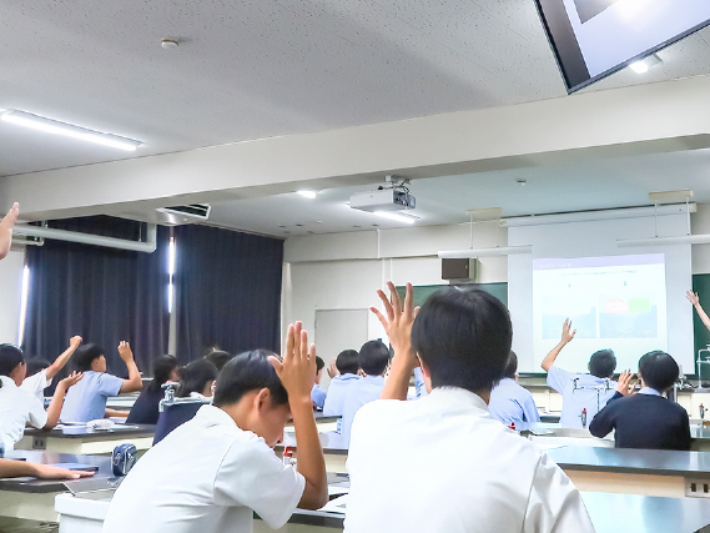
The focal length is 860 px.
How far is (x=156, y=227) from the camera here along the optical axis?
10201 mm

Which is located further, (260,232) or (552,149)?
(260,232)

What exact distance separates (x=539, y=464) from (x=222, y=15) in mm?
3384

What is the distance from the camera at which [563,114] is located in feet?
17.8

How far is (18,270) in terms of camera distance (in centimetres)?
879

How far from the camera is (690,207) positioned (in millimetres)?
8937

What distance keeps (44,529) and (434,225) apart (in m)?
7.82

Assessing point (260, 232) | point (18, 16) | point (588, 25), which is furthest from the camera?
point (260, 232)

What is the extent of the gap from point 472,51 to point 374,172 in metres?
1.64

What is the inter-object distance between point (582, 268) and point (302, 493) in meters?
8.07

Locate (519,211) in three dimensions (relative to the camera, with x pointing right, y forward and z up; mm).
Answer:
(1873, 9795, 625)

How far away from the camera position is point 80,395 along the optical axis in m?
6.24

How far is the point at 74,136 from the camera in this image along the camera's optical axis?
6.44 metres

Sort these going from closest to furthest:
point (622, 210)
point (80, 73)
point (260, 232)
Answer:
point (80, 73), point (622, 210), point (260, 232)

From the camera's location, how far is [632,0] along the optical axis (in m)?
2.34

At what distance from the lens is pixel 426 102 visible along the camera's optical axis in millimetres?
5587

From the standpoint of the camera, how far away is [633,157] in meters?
7.10

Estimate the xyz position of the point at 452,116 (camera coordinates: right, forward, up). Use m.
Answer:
(0.66, 5.81, 1.01)

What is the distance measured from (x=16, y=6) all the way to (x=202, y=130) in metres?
2.27

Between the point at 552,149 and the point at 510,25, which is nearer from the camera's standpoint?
the point at 510,25

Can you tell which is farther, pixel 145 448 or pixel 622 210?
pixel 622 210

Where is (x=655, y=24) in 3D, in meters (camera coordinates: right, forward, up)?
(0.81, 2.31, 0.65)

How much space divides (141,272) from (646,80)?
661 centimetres
